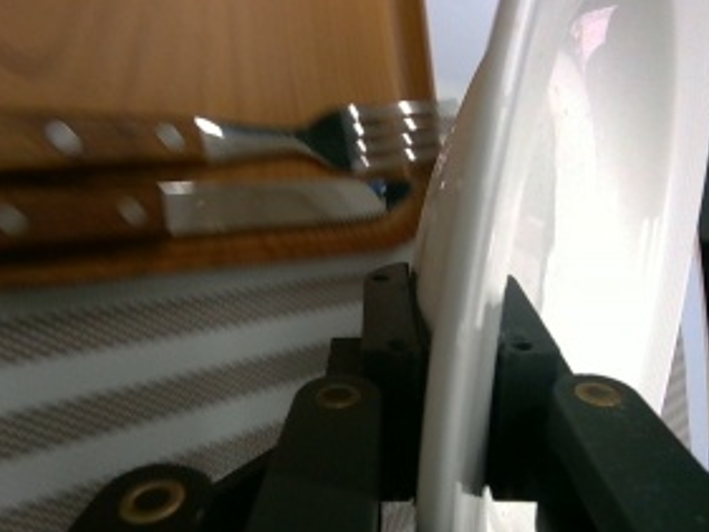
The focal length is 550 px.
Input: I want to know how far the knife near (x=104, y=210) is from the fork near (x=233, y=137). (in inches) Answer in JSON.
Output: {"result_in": 1.9}
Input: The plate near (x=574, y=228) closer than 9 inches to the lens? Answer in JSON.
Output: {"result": true}
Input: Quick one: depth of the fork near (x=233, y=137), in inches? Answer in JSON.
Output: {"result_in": 7.0}
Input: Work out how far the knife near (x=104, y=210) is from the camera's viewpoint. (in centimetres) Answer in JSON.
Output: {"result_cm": 14.5}
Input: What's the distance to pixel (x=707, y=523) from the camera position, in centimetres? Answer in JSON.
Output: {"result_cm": 4.9}
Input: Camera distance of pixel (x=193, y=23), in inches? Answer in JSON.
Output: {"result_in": 6.8}
